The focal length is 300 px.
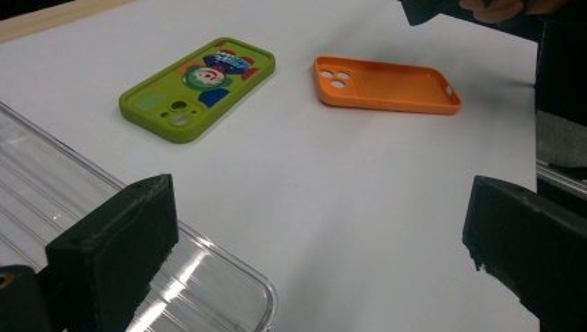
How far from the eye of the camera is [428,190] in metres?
0.24

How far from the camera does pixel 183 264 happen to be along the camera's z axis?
0.578 ft

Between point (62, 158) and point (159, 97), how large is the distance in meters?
0.09

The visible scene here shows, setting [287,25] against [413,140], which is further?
[287,25]

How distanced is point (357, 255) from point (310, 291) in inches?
1.59

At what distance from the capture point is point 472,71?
38.3 centimetres

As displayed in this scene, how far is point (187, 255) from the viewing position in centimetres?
18.1

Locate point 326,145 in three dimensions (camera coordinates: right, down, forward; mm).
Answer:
(28, -17, 259)

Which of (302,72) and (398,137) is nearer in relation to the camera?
(398,137)

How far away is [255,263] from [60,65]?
0.27 meters

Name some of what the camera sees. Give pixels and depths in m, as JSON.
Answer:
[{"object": "green case", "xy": [197, 86], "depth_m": 0.272}, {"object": "orange case", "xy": [388, 83], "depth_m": 0.333}]

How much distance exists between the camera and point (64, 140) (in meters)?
0.23

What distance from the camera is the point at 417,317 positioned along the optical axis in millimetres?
175

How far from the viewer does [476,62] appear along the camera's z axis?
0.40m

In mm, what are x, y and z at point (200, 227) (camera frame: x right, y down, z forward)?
(-60, 40, 194)

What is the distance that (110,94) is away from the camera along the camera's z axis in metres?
0.27

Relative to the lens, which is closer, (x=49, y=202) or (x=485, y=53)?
(x=49, y=202)

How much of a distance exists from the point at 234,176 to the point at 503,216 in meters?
0.18
